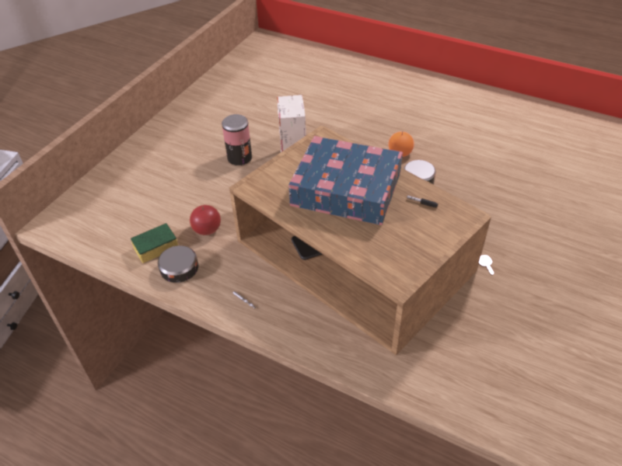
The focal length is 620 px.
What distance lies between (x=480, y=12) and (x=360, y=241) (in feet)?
9.597

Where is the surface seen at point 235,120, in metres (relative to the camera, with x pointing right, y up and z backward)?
(-0.189, 0.281, -1.537)

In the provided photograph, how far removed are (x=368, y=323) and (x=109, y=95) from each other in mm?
2371

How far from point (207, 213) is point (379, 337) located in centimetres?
48.1

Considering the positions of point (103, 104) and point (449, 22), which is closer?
point (103, 104)

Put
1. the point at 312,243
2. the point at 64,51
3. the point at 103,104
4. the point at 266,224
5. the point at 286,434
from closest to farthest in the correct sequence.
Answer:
1. the point at 312,243
2. the point at 266,224
3. the point at 103,104
4. the point at 286,434
5. the point at 64,51

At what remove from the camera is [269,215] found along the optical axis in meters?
1.243

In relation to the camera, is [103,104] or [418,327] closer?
[418,327]

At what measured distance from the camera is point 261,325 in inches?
49.41

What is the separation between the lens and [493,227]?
1428 mm

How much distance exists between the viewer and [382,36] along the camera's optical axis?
189.9 cm

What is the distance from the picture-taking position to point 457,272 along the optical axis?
1.235 metres

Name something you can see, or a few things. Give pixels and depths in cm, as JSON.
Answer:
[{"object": "sponge", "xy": [154, 242], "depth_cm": 137.4}]

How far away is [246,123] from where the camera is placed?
1.530m

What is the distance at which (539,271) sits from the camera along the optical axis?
133.5 cm

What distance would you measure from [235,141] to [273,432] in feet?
2.921

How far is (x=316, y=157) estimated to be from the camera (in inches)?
49.95

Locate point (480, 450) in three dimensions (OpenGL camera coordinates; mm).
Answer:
(296, -380, -1071)
